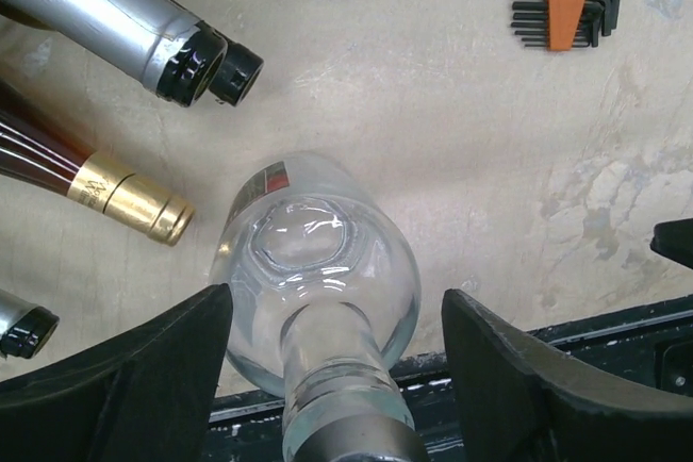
Please estimate the fingertips' distance from the bottle at (314, 264).
28 millimetres away.

